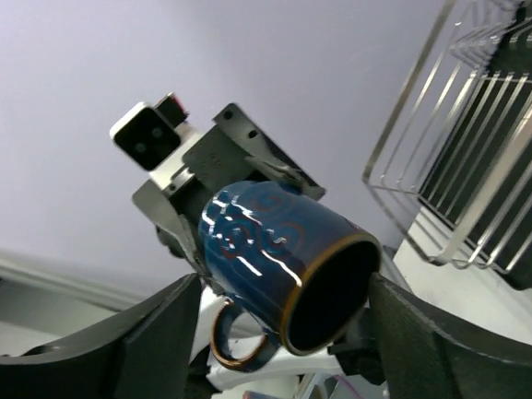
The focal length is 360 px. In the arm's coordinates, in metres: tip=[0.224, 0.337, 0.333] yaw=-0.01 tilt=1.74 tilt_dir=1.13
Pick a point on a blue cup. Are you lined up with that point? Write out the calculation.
Blue cup: pixel (292, 264)
Where the gripper would land if it went straight down: (283, 270)
Gap right in the picture ≈ 0.007 m
Gap up in the picture ≈ -0.006 m
Picture right, in the arm's axes = (cos(yaw), sin(yaw)) = (cos(-0.01), sin(-0.01)) = (1.000, -0.010)
Picture up, in the arm's axes = (-sin(yaw), cos(yaw)) = (0.010, 1.000)
Move = gap right × picture right + gap up × picture up = 0.007 × (1.000, -0.010) + (-0.006) × (0.010, 1.000) = (0.007, -0.006) m
New position = tip + move = (0.224, 0.337) + (0.007, -0.006) = (0.231, 0.331) m
Distance to move = √(0.007² + (-0.006)²) = 0.009 m
Lined up (within 0.02 m)? 0.009 < 0.02, so yes
